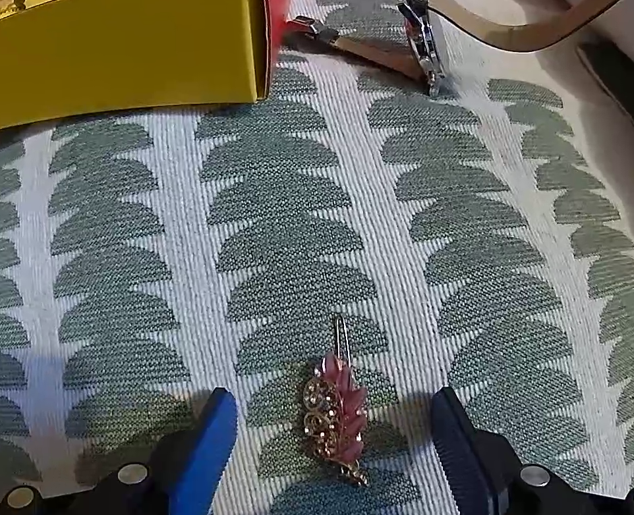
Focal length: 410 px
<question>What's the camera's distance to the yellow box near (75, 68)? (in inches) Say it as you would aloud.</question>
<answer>five inches</answer>
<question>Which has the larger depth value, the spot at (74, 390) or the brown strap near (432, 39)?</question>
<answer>the brown strap near (432, 39)</answer>
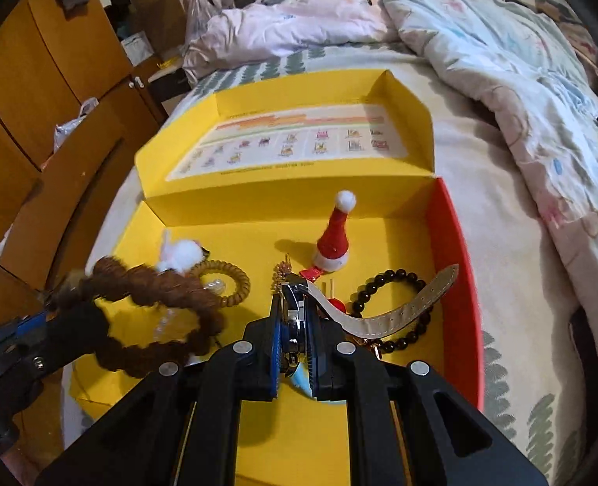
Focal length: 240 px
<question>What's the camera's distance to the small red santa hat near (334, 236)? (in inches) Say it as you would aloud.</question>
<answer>seven inches</answer>
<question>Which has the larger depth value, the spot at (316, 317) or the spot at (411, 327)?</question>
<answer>the spot at (411, 327)</answer>
